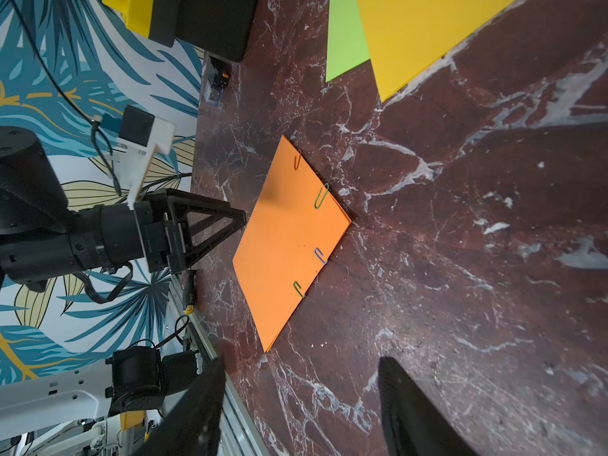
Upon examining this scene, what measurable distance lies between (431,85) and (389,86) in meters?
0.035

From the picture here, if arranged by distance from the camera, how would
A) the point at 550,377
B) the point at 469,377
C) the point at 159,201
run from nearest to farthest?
the point at 550,377 < the point at 469,377 < the point at 159,201

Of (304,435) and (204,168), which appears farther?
(204,168)

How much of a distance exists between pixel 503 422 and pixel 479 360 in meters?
0.029

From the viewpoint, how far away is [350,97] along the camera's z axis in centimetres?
23.4

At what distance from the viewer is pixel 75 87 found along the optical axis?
20.47 inches

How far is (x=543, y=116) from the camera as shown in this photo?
13.3 centimetres

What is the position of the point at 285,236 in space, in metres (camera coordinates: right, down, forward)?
(-0.023, 0.009, 0.306)

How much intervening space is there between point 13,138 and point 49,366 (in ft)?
2.265

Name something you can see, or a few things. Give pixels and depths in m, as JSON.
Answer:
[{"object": "orange sheet", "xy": [281, 257], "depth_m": 0.312}]

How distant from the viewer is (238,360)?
0.394m

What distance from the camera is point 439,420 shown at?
0.218ft

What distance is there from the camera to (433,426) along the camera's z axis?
0.065m

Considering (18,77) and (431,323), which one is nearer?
(431,323)

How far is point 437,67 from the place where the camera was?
17.5 cm

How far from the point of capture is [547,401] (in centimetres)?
13.1

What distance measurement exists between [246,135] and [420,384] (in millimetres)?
360

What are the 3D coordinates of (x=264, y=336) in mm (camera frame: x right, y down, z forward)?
(-52, 131, 335)
